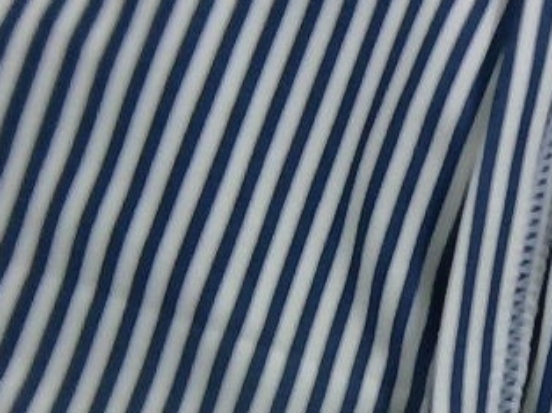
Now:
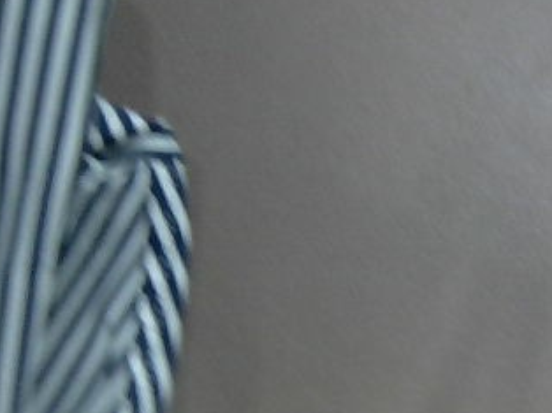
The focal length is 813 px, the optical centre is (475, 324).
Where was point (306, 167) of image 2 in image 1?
out of view
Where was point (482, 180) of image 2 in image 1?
out of view
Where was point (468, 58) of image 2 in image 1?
out of view
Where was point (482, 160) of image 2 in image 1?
out of view
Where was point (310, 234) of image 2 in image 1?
out of view
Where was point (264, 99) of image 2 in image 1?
out of view
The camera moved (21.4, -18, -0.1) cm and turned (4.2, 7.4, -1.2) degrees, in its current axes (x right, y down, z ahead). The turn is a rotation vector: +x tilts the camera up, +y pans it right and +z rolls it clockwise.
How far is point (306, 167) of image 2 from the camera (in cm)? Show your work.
In image 1: out of view, so can't triangulate
Depth ≈ 24.1 cm
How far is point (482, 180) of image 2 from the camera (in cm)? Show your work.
In image 1: out of view, so can't triangulate
Depth ≈ 25.8 cm
